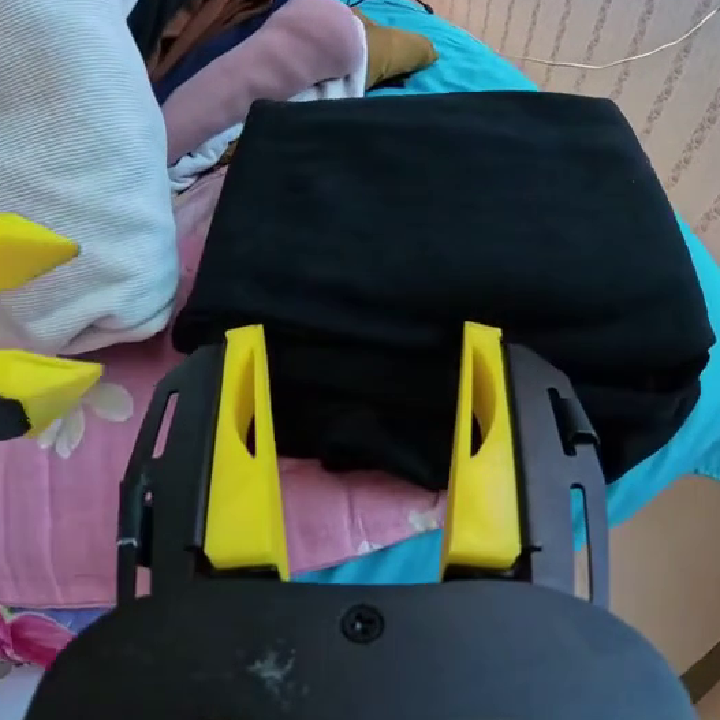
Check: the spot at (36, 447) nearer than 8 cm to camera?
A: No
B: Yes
A
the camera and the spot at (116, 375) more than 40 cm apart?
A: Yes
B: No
B
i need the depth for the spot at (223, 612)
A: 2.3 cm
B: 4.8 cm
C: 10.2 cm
B
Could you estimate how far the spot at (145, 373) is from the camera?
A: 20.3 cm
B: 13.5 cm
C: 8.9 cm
A
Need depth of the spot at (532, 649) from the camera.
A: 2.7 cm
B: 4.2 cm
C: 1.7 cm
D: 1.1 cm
B
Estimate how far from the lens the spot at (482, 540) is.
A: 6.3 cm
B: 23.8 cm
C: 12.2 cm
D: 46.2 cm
A
